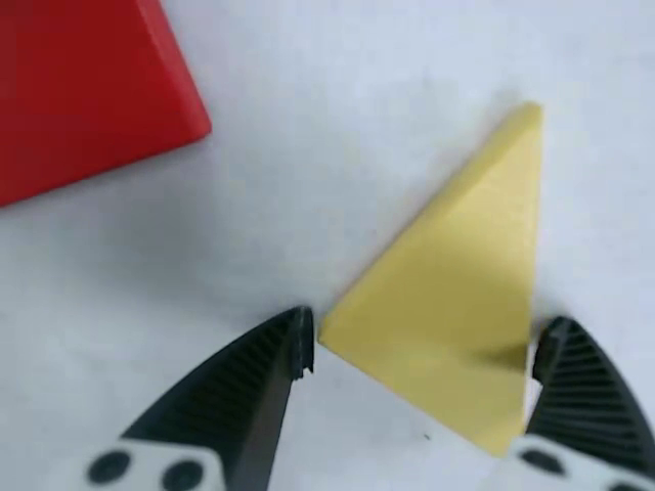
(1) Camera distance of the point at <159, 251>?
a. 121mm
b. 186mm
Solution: a. 121mm
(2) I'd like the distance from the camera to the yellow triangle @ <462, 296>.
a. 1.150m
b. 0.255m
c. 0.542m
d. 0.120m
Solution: d. 0.120m
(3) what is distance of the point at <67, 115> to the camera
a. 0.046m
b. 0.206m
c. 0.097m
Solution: c. 0.097m
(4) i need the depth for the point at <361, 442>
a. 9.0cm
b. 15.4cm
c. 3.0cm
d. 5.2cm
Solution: b. 15.4cm
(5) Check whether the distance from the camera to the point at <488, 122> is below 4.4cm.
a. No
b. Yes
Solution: a. No
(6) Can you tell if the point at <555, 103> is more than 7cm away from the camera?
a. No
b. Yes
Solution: b. Yes
